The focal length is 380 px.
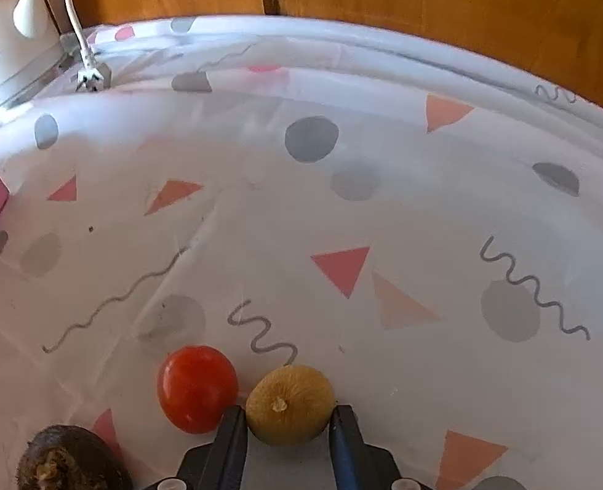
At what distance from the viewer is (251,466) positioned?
4.43 inches

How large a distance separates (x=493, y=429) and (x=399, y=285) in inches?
2.82

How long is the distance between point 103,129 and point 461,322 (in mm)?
262

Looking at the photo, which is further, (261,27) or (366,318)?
(261,27)

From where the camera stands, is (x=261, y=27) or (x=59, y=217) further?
(x=261, y=27)

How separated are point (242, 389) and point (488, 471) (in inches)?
3.86

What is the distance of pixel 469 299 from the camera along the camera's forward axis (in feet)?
0.50

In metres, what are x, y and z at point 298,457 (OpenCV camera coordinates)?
(-0.001, 0.072, 0.115)

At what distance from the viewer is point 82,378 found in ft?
0.44

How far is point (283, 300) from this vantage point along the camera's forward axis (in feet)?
0.51

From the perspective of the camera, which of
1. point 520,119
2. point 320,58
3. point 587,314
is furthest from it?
point 320,58

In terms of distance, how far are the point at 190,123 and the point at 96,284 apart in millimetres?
120

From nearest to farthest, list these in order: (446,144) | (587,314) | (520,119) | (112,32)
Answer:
(587,314)
(446,144)
(520,119)
(112,32)

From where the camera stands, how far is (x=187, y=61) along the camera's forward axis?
311 millimetres

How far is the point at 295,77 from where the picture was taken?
0.21 metres

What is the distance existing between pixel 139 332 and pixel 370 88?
173 mm

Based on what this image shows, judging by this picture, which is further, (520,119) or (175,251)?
(520,119)

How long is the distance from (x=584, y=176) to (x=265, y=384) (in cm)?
19.4

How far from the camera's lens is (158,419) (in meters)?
0.12

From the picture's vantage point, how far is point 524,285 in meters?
0.15

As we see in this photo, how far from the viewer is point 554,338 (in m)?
0.14

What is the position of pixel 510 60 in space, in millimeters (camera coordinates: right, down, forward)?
(164, -156, 244)

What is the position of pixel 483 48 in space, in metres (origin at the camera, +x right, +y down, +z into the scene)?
(0.144, -0.164, 0.250)
